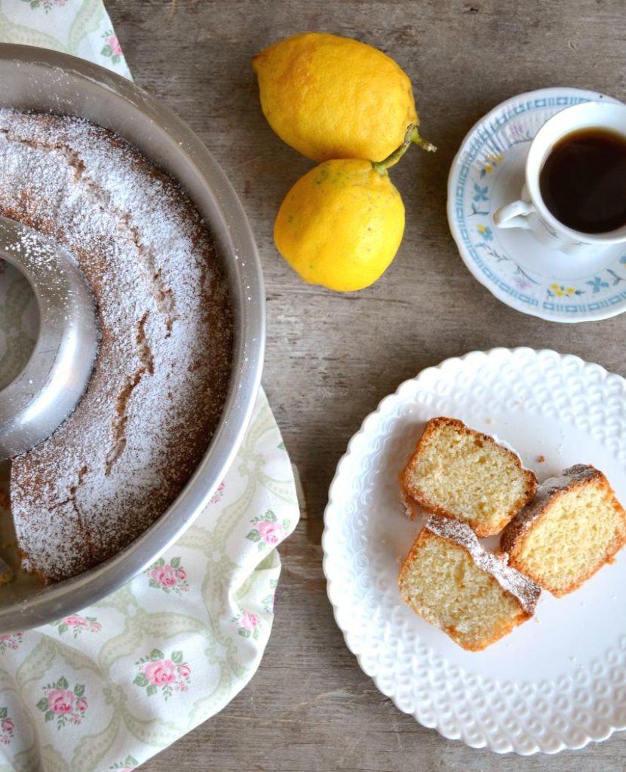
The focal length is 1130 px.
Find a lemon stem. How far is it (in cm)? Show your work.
Position in the image: (403, 150)
Endpoints: (375, 170), (420, 136)
Apparent size = sqrt((420 - 375)**2 + (170 - 136)**2) = 56 px
True size ~ 2.7 cm
Depth = focal length * true size / apparent size = 1130 * 2.7 / 56 = 54.5 cm
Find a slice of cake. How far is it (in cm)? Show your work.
Position in the image: (464, 585)
Endpoints: (412, 546), (516, 625)
Apparent size = sqrt((516 - 412)**2 + (625 - 546)**2) = 131 px
True size ~ 6.8 cm
Depth = focal length * true size / apparent size = 1130 * 6.8 / 131 = 58.7 cm
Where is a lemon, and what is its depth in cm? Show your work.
Position in the image: (336, 97)
Endpoints: (253, 65), (433, 148)
Apparent size = sqrt((433 - 253)**2 + (148 - 65)**2) = 198 px
True size ~ 9.8 cm
Depth = focal length * true size / apparent size = 1130 * 9.8 / 198 = 55.9 cm
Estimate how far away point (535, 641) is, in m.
0.603
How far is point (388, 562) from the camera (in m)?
0.601
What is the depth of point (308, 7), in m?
0.608
